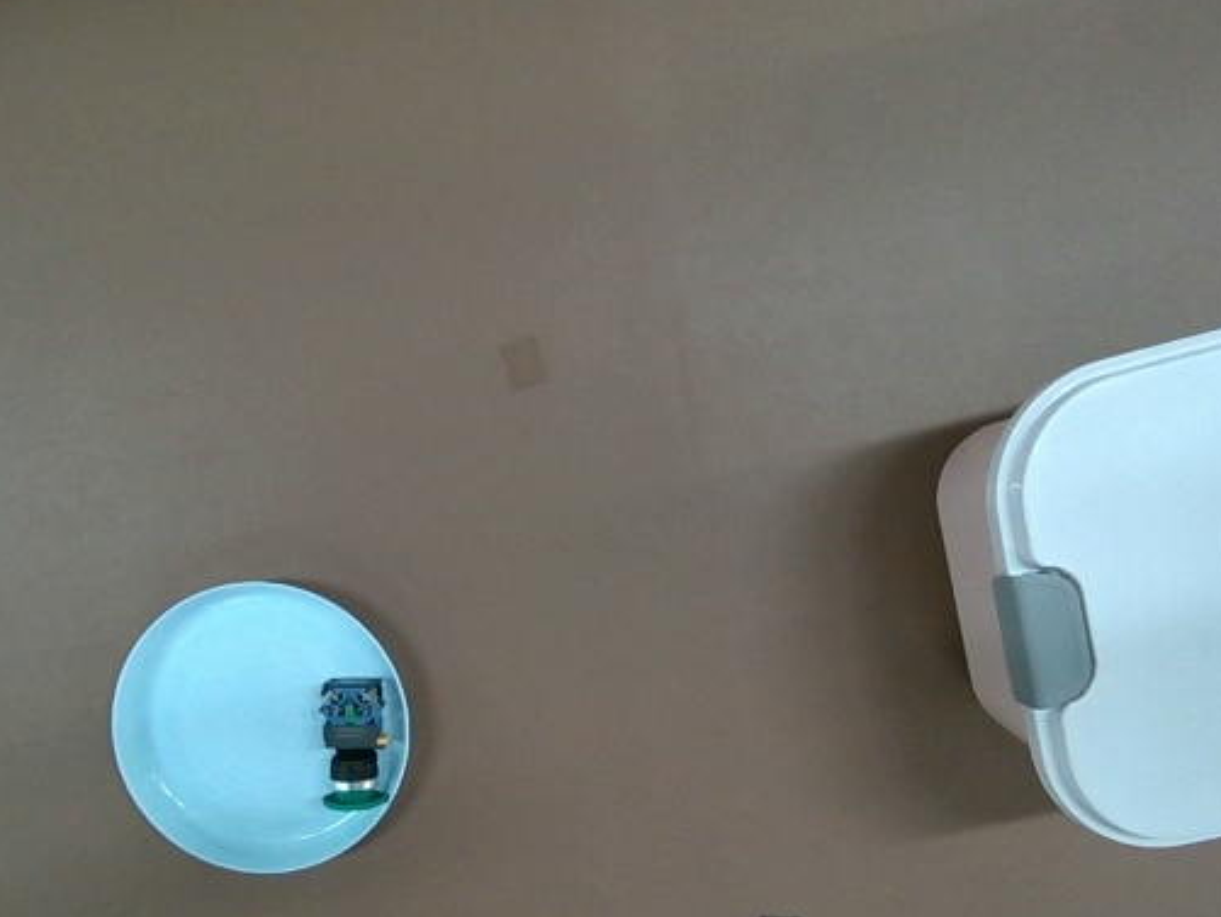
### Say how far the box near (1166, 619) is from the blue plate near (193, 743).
about 54.2 centimeters

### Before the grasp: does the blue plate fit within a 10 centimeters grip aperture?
no

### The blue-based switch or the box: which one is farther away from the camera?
the blue-based switch

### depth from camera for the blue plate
about 59.7 centimeters

